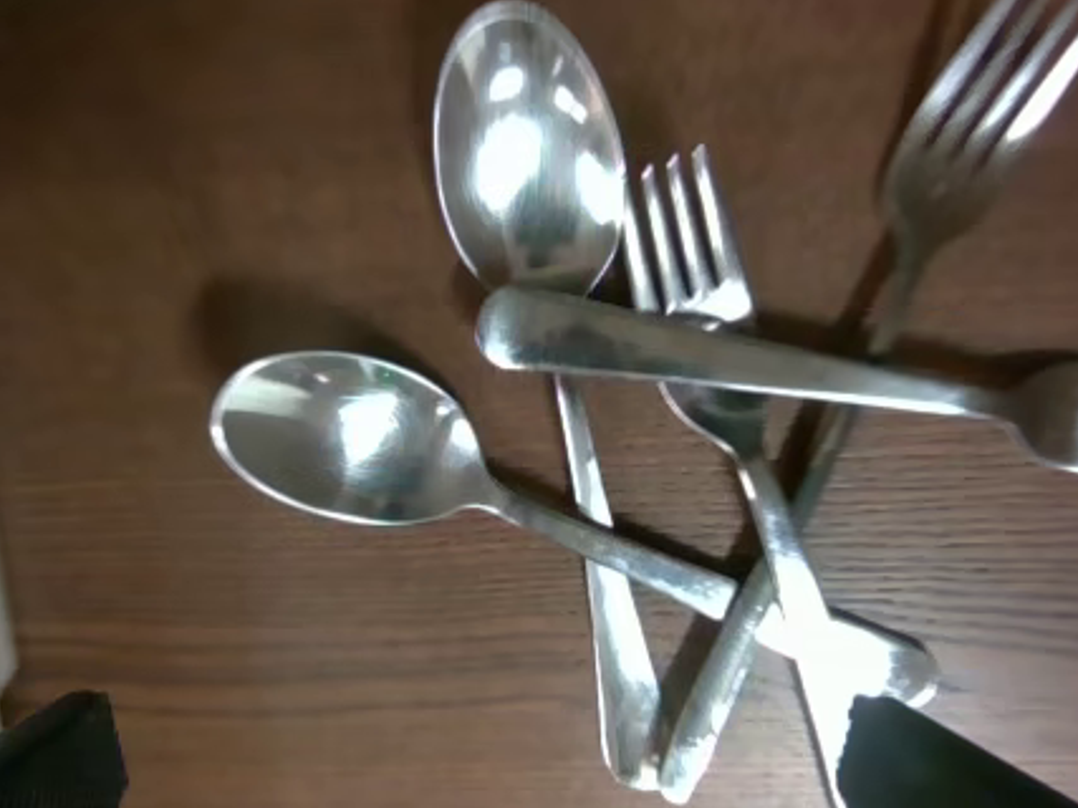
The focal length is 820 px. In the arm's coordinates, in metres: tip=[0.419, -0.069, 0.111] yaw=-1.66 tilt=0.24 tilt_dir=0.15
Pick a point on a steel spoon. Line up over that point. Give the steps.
Steel spoon: at (342, 435)
Going straight down, the gripper lands at: (500, 481)
Offset right in the picture: about -0.038 m
Offset up in the picture: about 0.014 m
Picture right, in the arm's axes = (cos(yaw), sin(yaw)) = (cos(-1.66), sin(-1.66)) = (-0.089, -0.996)
Picture up, in the arm's axes = (-sin(yaw), cos(yaw)) = (0.996, -0.089)
Move = offset right * picture right + offset up * picture up = -0.038 * (-0.089, -0.996) + 0.014 * (0.996, -0.089) = (0.017, 0.037) m
New position = tip + move = (0.419, -0.069) + (0.017, 0.037) = (0.436, -0.032) m
Distance to move = sqrt(0.017^2 + 0.037^2) = 0.041 m
Lined up to begin with (within 0.02 m)? 0.041 >= 0.02, so no
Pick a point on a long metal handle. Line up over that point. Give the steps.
Long metal handle: at (650, 566)
Going straight down, the gripper lands at: (500, 481)
Offset right in the picture: about 0.038 m
Offset up in the picture: about -0.022 m
Picture right, in the arm's axes = (cos(yaw), sin(yaw)) = (cos(-1.66), sin(-1.66)) = (-0.089, -0.996)
Picture up, in the arm's axes = (-sin(yaw), cos(yaw)) = (0.996, -0.089)
Move = offset right * picture right + offset up * picture up = 0.038 * (-0.089, -0.996) + (-0.022) * (0.996, -0.089) = (-0.025, -0.036) m
New position = tip + move = (0.419, -0.069) + (-0.025, -0.036) = (0.394, -0.105) m
Distance to move = sqrt((-0.025)^2 + (-0.036)^2) = 0.044 m
Lined up to begin with (within 0.02 m)? 0.044 >= 0.02, so no
